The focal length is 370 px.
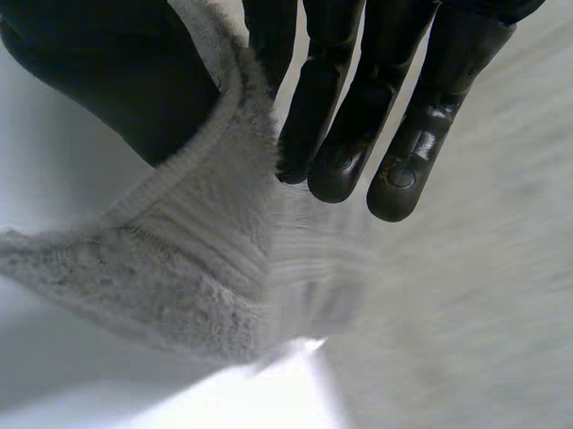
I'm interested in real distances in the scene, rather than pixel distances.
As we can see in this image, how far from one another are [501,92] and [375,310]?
37.5 centimetres

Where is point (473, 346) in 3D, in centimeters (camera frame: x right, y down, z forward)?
(26.5, 18.7, 53.1)

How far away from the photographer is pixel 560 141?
513 millimetres

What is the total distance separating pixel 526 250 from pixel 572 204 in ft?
0.274

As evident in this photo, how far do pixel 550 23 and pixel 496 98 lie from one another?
122mm

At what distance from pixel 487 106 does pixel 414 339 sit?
14.34 inches

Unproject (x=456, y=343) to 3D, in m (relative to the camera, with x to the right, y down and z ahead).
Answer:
(0.244, 0.186, 0.539)

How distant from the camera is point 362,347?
588 millimetres

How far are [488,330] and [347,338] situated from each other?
0.662 ft

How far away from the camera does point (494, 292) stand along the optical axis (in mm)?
527

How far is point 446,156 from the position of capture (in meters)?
0.566

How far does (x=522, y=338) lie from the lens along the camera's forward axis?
0.510 meters

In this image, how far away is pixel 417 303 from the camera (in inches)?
22.18

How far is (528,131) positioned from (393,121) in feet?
0.613

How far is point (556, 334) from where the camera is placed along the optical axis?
497mm

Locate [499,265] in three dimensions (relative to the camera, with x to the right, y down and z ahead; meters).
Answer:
(0.300, 0.072, 0.527)

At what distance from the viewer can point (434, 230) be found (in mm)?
563

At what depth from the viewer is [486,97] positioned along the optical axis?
21.73 inches
